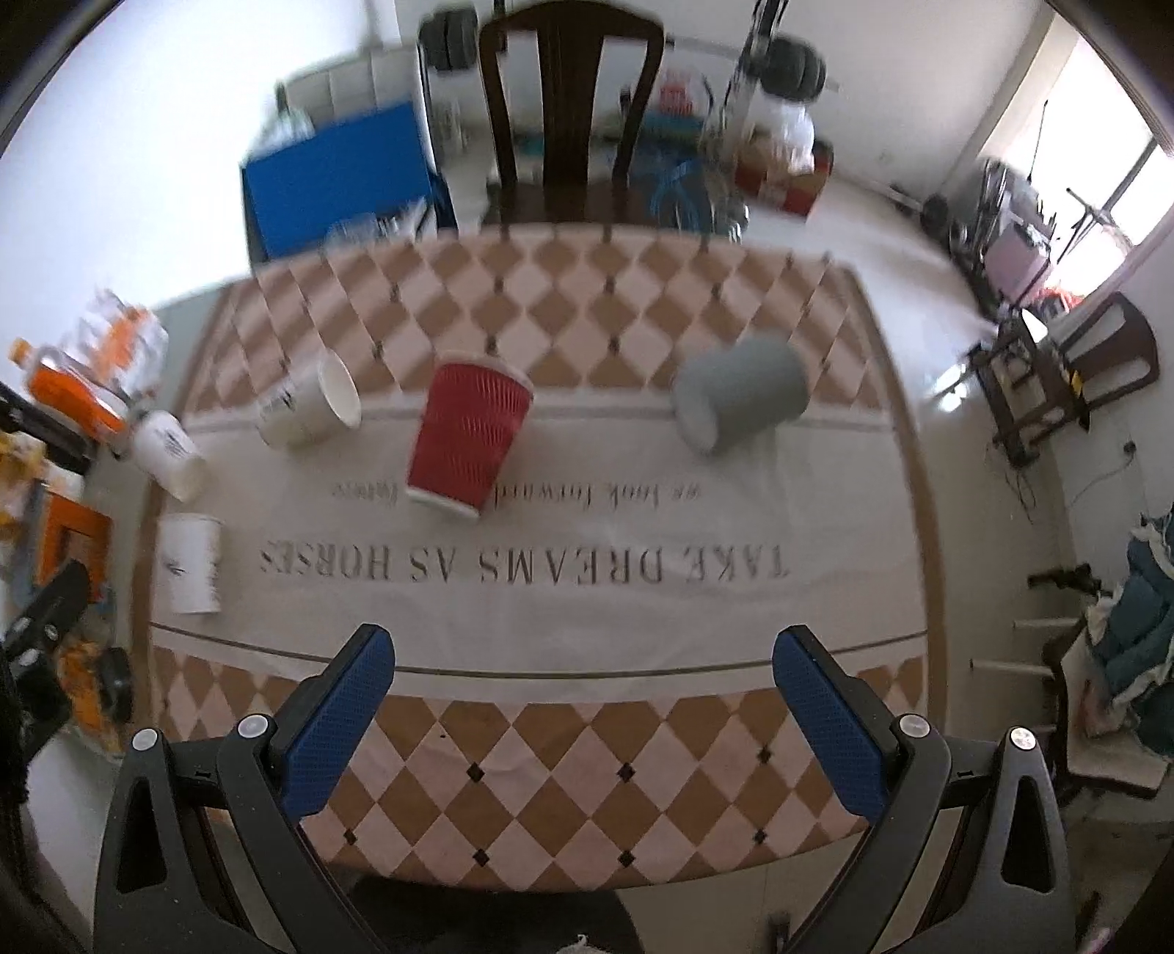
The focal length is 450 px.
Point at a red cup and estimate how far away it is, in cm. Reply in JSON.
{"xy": [478, 402], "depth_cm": 32.1}
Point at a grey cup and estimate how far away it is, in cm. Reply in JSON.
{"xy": [735, 392], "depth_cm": 33.2}
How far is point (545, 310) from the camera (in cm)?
43.5
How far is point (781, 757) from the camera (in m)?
0.319
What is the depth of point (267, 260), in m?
0.811
